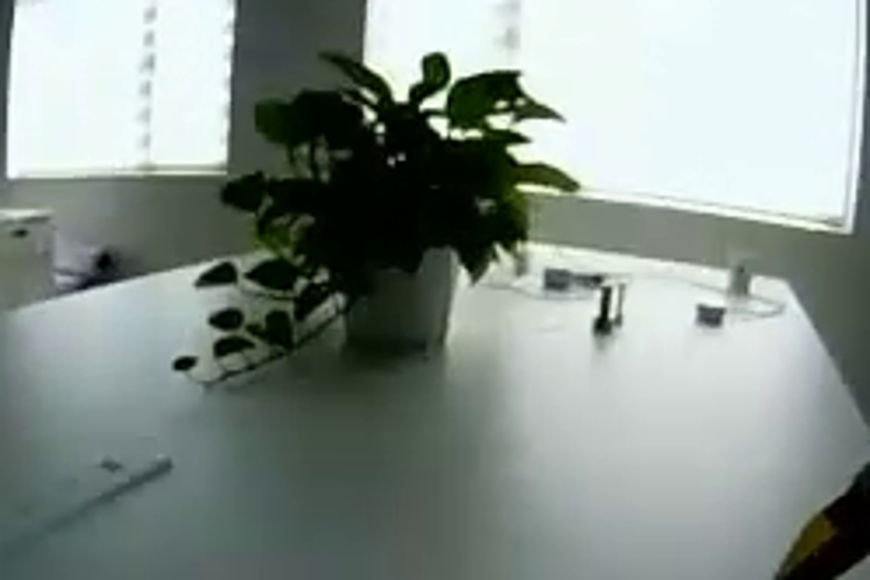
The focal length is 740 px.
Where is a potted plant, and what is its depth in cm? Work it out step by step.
Location: (403, 190)
Edge pixels: (254, 219), (562, 174)
Span in pixels = sqrt((562 - 254)^2 + (219 - 174)^2) = 311 px
Actual span: about 34.7 cm
Depth = focal length * actual span / span in pixels = 740 * 34.7 / 311 = 82.6 cm
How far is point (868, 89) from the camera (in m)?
1.82
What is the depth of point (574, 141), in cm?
230.8
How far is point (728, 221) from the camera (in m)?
2.14
